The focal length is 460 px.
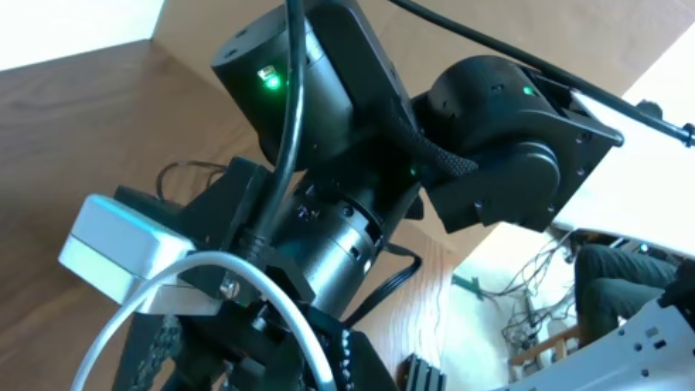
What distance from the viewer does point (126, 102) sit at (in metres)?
0.763

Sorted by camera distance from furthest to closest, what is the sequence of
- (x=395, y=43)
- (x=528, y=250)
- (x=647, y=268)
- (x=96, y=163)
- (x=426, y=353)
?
1. (x=528, y=250)
2. (x=647, y=268)
3. (x=395, y=43)
4. (x=426, y=353)
5. (x=96, y=163)

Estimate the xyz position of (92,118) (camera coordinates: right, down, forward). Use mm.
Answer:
(-394, -119, 689)

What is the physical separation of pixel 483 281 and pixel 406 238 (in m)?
2.061

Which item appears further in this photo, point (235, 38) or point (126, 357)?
point (235, 38)

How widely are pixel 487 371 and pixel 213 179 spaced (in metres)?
1.930

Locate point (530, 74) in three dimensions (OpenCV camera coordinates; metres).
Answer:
(0.098, -0.065, 0.251)

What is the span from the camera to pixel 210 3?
911mm

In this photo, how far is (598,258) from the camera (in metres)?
1.873

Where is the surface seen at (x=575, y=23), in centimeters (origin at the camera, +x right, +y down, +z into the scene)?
(37.9, -28.7, 77.9)

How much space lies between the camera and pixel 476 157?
8.17 inches

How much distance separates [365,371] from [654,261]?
7.158 ft

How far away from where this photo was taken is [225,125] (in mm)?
880

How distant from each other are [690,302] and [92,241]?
15.55 inches

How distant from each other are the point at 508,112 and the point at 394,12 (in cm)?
69.9

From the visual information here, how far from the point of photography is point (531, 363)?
2.295 meters

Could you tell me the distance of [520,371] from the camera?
231.9 cm

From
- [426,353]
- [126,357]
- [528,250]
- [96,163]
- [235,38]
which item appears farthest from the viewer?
[528,250]

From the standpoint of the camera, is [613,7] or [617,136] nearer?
[617,136]

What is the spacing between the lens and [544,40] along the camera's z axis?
801 mm

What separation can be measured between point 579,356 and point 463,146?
274mm

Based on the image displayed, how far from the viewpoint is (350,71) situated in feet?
0.646

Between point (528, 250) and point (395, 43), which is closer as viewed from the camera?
point (395, 43)
